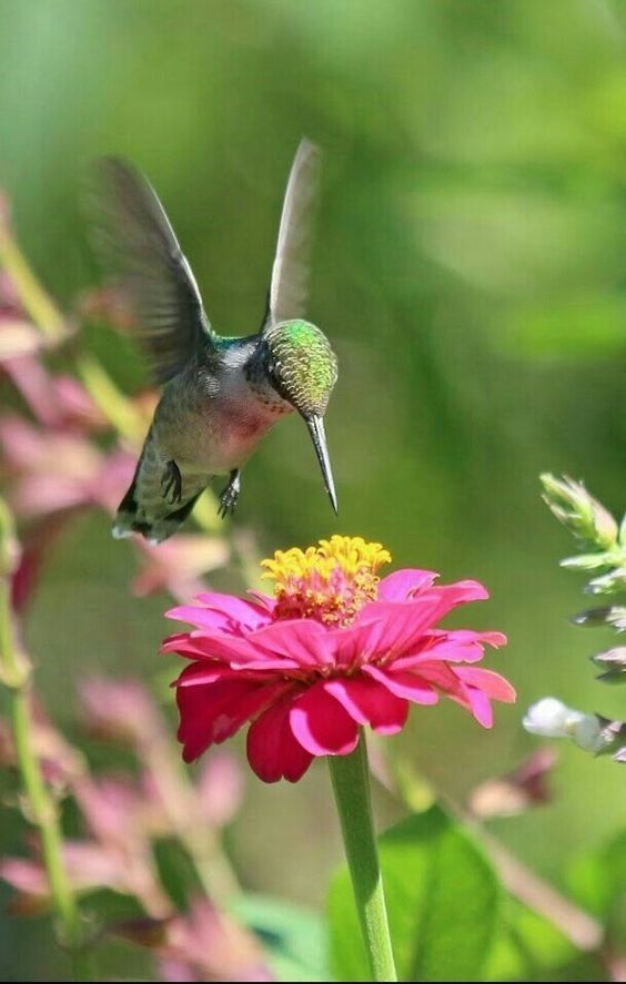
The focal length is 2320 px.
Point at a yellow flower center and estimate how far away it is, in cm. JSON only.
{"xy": [326, 579], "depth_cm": 43.6}
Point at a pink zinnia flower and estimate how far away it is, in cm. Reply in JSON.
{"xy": [326, 656], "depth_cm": 39.2}
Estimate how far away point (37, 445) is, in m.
0.571
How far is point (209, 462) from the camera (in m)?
0.493
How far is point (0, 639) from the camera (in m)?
0.466
